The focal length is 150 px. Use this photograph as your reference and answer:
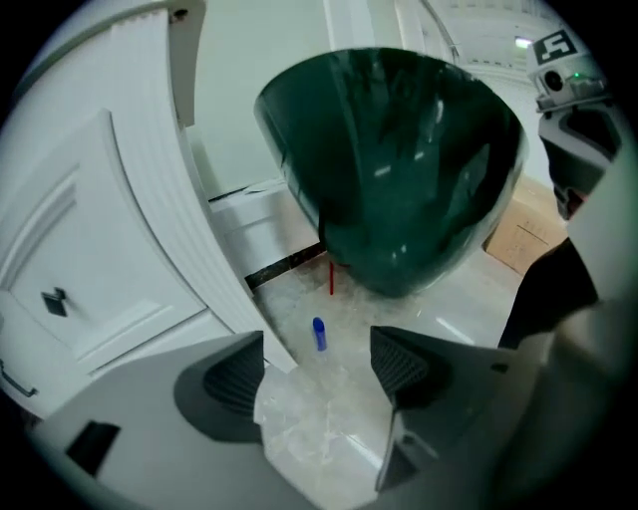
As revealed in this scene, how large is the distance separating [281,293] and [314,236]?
360 mm

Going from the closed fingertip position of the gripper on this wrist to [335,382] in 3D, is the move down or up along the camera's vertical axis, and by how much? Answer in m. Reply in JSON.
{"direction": "down", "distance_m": 0.362}

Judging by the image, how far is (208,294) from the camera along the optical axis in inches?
6.36

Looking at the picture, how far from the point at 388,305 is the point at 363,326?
16.0 cm

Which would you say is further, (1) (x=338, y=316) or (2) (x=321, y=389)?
(1) (x=338, y=316)

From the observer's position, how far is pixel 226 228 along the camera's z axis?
545mm

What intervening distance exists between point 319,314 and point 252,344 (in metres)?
0.60

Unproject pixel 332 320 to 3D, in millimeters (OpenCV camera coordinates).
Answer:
(57, 264, 600)

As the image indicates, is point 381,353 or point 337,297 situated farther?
point 337,297

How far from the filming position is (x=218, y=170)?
54.0 centimetres

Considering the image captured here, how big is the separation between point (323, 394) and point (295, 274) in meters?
0.58

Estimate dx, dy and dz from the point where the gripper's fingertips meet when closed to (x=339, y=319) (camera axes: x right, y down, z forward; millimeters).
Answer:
(78, 207, 493)

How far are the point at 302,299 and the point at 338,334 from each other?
233 mm

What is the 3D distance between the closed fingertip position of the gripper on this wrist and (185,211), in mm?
162

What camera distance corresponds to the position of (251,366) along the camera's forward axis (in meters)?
0.07

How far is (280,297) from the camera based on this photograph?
70.7 cm

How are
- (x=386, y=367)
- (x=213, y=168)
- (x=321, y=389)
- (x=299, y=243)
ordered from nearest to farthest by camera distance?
1. (x=386, y=367)
2. (x=321, y=389)
3. (x=213, y=168)
4. (x=299, y=243)

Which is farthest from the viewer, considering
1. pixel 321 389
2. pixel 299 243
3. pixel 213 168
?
pixel 299 243

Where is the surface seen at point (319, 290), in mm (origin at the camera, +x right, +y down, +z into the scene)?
(3, 164, 730)

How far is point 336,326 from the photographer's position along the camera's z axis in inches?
22.76

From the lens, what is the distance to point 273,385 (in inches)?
16.10

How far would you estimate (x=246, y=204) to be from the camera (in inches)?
21.61

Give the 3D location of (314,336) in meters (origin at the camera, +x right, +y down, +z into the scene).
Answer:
(-0.017, 0.310, 0.552)

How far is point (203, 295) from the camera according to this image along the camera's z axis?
0.16 metres

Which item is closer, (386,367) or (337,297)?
(386,367)

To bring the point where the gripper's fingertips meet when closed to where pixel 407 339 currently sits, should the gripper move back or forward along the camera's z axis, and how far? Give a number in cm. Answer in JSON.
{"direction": "back", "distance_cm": 5.0}

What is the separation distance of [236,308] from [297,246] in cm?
62.5
